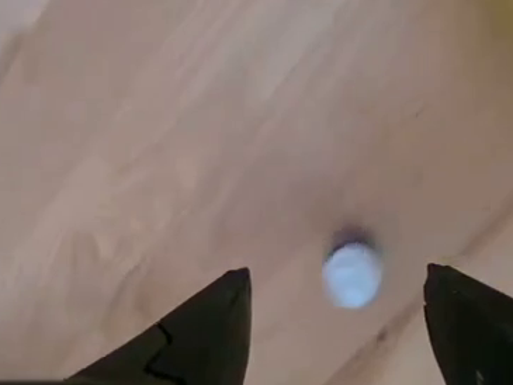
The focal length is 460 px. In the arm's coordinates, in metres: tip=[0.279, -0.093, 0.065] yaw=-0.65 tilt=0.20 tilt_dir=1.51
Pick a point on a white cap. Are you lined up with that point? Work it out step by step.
White cap: at (352, 276)
Going straight down, the gripper lands at: (338, 211)
Offset right in the image ≈ 0.005 m
Offset up in the image ≈ -0.014 m
Image right, in the arm's axes = (cos(yaw), sin(yaw)) = (cos(-0.65), sin(-0.65)) = (0.796, -0.605)
Image up, in the arm's axes = (-sin(yaw), cos(yaw)) = (0.605, 0.796)
Move = offset right × image right + offset up × image up = 0.005 × (0.796, -0.605) + (-0.014) × (0.605, 0.796) = (-0.004, -0.014) m
Goal = tip + move = (0.279, -0.093) + (-0.004, -0.014) = (0.275, -0.107) m
Distance to move = √((-0.004)² + (-0.014)²) = 0.015 m
Lined up (within 0.02 m)? 0.015 < 0.02, so yes
